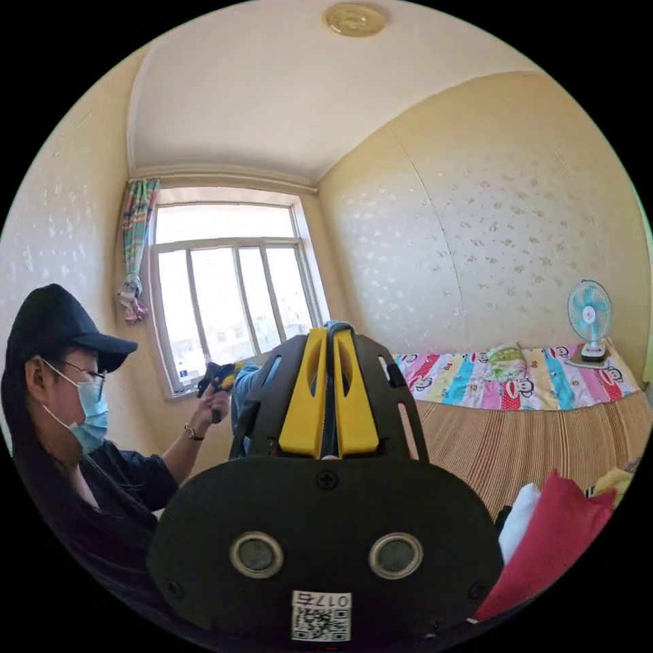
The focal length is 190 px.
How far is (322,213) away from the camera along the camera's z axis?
221.9 cm

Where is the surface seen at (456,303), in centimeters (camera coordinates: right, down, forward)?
(109.9, -25.3, 135.9)

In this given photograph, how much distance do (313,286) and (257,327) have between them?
0.84 metres

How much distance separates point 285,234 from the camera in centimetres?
219.3

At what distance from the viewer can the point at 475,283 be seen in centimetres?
120.3

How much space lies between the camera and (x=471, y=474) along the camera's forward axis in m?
0.43

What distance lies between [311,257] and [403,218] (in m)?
1.12

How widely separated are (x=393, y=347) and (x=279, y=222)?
2.05 metres

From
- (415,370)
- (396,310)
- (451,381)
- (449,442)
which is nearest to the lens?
(449,442)

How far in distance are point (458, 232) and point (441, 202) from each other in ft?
1.01

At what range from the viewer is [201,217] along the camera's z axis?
1591 mm

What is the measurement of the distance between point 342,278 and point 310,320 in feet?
2.13

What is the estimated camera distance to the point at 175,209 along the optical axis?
1.40 m

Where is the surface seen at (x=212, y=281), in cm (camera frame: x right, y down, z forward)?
(-110.2, -50.8, 163.0)

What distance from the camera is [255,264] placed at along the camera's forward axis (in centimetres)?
191.4

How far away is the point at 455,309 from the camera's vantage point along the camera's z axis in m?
1.38

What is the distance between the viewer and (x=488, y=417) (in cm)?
64.1

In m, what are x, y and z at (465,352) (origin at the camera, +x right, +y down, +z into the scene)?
(1.200, 0.165, 1.366)

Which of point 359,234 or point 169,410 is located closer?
point 169,410

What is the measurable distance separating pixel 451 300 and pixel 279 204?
230.6 cm

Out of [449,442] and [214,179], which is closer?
[449,442]

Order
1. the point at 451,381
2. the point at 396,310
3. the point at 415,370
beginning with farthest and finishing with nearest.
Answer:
the point at 396,310, the point at 415,370, the point at 451,381

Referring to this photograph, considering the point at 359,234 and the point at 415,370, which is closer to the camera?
the point at 415,370
